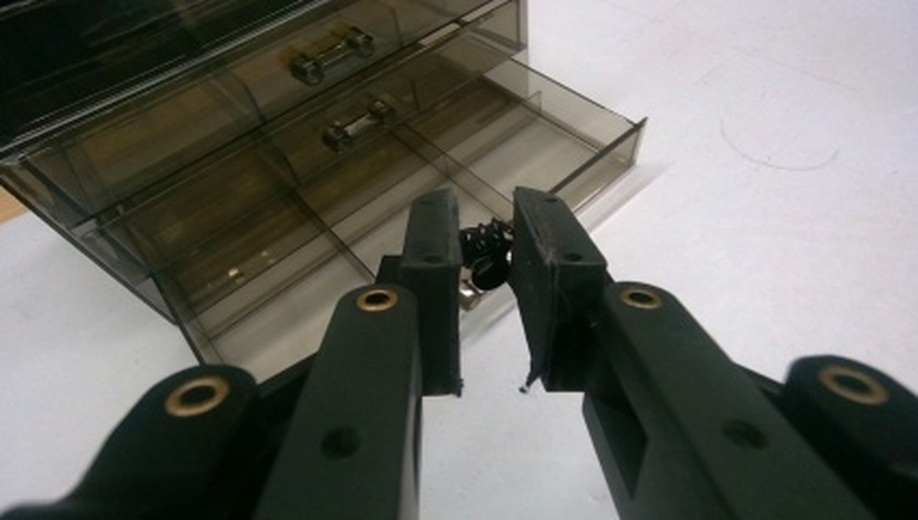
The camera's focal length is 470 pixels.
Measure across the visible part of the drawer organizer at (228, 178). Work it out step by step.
Real size ≈ 22.9 cm
Edges: (99, 261), (522, 27)
Size in the image = √((522 - 99)² + (261 - 27)²) = 483 px
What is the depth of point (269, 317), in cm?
21.9
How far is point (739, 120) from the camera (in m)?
0.265
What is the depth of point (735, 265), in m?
0.210
